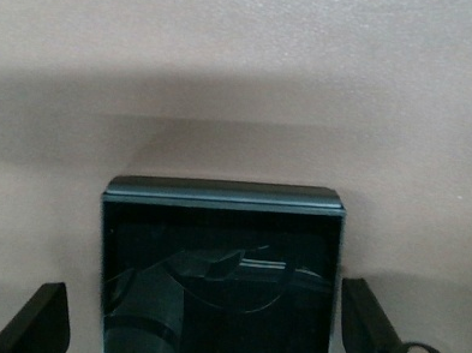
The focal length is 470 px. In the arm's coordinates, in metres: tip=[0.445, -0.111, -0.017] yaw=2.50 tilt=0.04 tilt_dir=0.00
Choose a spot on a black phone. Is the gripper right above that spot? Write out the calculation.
Black phone: at (222, 275)
Going straight down, the gripper lands at: (205, 289)
Offset right in the image ≈ 0.008 m
Offset up in the image ≈ 0.017 m
Image right, in the arm's axes = (cos(yaw), sin(yaw)) = (cos(2.50), sin(2.50)) = (-0.801, 0.598)
Image up, in the arm's axes = (-sin(yaw), cos(yaw)) = (-0.598, -0.801)
Move = offset right × image right + offset up × image up = 0.008 × (-0.801, 0.598) + 0.017 × (-0.598, -0.801) = (-0.017, -0.009) m
New position = tip + move = (0.445, -0.111) + (-0.017, -0.009) = (0.428, -0.120) m
Length of the move = √((-0.017)² + (-0.009)²) = 0.019 m
Lined up (within 0.02 m)? 0.019 < 0.02, so yes
